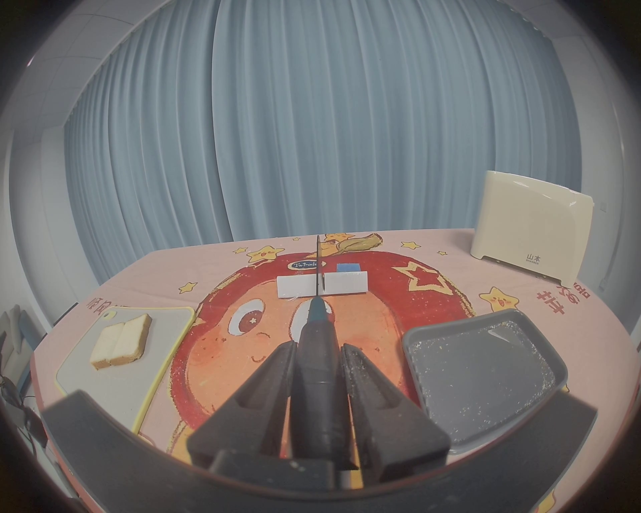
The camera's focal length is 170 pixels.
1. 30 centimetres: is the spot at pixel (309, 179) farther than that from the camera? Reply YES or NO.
YES
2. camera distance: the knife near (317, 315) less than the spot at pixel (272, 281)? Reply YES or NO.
YES
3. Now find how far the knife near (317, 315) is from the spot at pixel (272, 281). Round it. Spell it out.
eighteen centimetres
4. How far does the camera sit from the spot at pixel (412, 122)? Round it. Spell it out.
sixty-five centimetres
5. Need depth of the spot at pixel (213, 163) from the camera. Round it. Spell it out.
eighty centimetres
